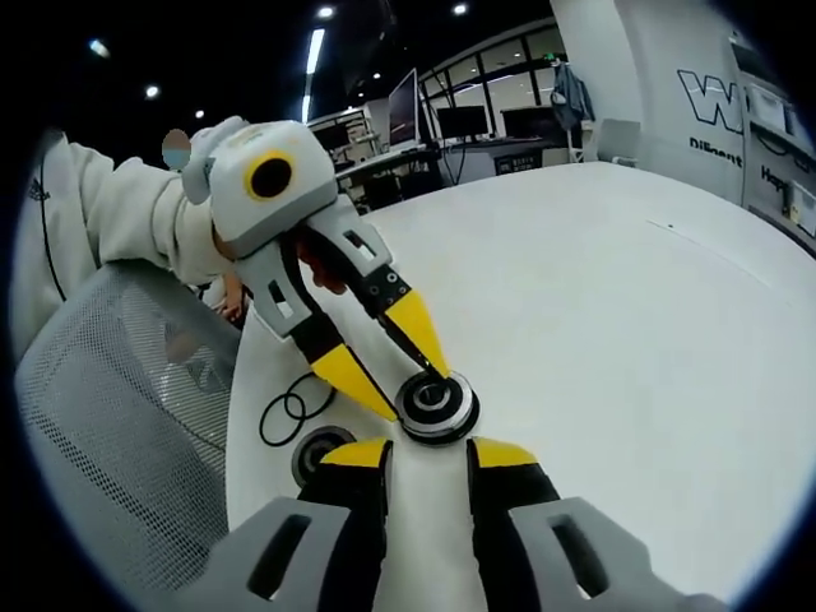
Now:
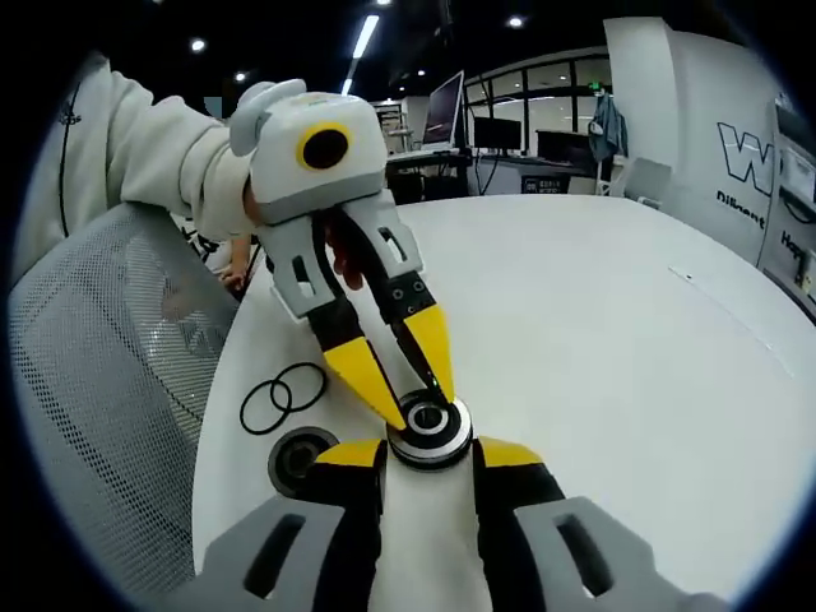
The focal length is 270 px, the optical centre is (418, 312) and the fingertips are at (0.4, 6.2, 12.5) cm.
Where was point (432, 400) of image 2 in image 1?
[432, 379]
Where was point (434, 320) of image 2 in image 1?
[413, 306]
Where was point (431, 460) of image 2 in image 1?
[440, 433]
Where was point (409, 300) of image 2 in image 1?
[386, 292]
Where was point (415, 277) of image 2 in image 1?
[387, 270]
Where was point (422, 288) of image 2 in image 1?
[396, 279]
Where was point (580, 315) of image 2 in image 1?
[564, 280]
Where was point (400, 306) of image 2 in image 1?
[379, 300]
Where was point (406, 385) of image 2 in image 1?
[402, 373]
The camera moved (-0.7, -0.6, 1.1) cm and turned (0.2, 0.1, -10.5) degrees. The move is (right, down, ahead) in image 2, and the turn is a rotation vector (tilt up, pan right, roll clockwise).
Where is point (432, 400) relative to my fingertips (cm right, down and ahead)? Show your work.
In image 1: (432, 379)
Lens distortion: small
Without the rotation = (432, 379) rotated by (-0.2, -0.1, 10.5) degrees = (419, 381)
Shift in y = 381 − 400 = -19 px
Pixels from centre = 381 − 312 = 69 px
Depth = (focal length × move down − pixels from centre × move ahead) ÷ shift = (270 × (-0.6) − 69 × 1.1) ÷ (-19) = (-162 − 75.9) ÷ (-19) = -237.9 ÷ (-19) = 12.5 cm
Right of the camera = (x − centre x) × depth ÷ focal length = (432 − 418) × 12.5 ÷ 270 = 0.6 cm
Down from the camera = (y − centre y) × depth ÷ focal length = (400 − 312) × 12.5 ÷ 270 = 4.1 cm
From the fingertips = (right, down, depth) − fingertips = (0.6, 4.1, 12.5) − (0.4, 6.2, 12.5) = (0.2, -2.1, 0.0) cm
Between the fingers? no
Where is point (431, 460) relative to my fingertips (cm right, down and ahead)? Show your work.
In image 1: (440, 433)
Lens distortion: too large to triangulate
Estimated depth ≈ 11.0 cm
Right of the camera ≈ 0.6 cm
Down from the camera ≈ 6.7 cm
From the fingertips = (right, down, depth) − fingertips = (0.6, 6.7, 11.0) − (0.4, 6.2, 12.5) = (0.2, 0.5, -1.5) cm
Between the fingers? yes
